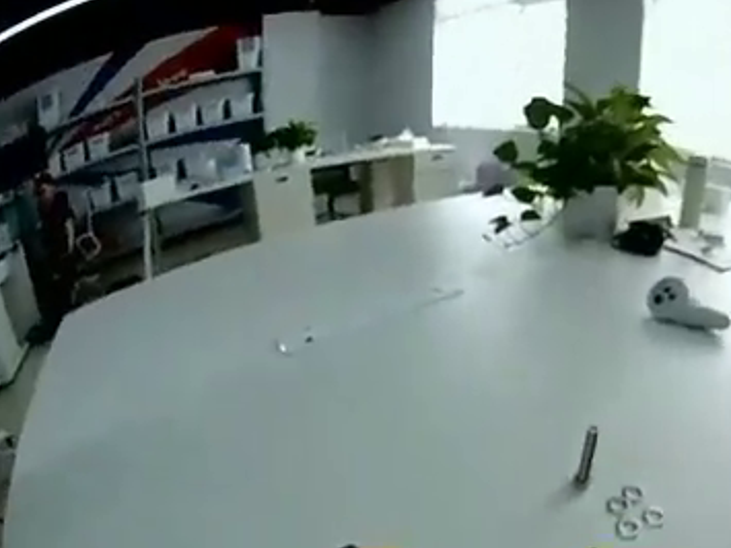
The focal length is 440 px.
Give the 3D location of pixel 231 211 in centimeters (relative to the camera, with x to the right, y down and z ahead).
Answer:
(-169.0, -81.1, 523.9)

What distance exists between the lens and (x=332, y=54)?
523.3 cm

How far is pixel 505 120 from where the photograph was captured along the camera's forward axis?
3.480 metres

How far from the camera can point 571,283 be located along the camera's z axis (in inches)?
26.15

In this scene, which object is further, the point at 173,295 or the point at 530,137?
the point at 530,137

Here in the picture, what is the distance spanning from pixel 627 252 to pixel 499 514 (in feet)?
2.372

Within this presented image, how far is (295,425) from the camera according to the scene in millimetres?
423

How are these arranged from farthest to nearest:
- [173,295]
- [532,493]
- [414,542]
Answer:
[173,295] > [532,493] > [414,542]

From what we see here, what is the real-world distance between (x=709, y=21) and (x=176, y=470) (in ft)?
9.692

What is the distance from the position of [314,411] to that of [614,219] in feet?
2.599

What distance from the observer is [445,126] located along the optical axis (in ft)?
13.801

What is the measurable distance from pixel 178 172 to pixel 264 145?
210.1 cm

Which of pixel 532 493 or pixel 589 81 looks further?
pixel 589 81

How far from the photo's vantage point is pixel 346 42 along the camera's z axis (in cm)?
526.9

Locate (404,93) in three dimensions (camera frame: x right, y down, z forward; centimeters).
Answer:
(32.0, -207.2, 473.7)

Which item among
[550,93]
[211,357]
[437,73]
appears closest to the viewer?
[211,357]

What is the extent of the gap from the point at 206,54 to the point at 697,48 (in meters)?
5.148

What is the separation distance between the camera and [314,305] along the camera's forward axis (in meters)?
0.690

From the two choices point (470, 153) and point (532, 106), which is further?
point (470, 153)

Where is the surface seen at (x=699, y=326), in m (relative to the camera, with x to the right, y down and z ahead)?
(0.466, 0.058, 0.483)

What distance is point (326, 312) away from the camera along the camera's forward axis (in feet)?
2.169

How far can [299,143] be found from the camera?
331.8 cm

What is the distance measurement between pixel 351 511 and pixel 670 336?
0.465m
